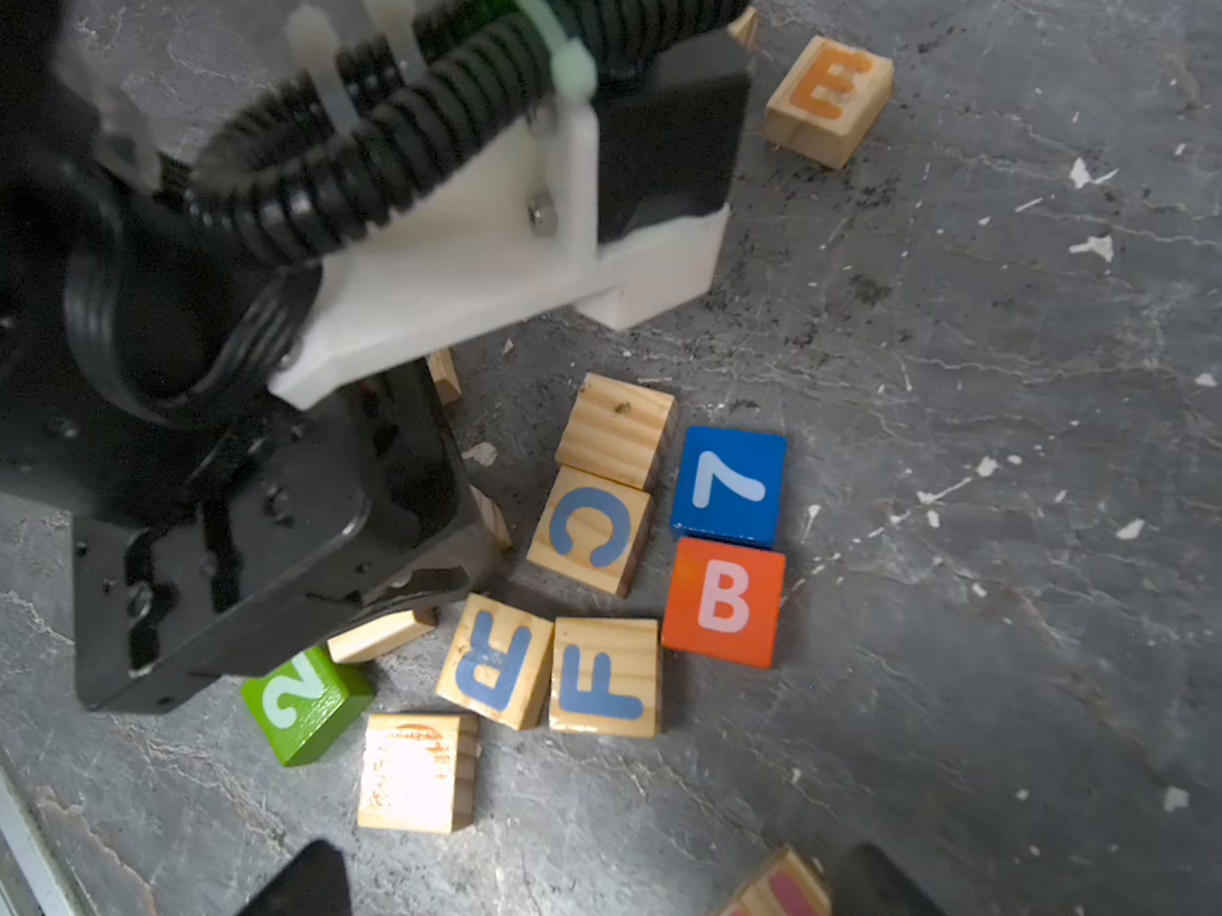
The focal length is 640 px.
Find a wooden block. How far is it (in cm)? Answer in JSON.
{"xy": [831, 98], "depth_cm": 20.7}
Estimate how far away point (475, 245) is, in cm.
10.8
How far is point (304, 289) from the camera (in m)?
0.097
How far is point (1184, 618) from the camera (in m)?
0.160
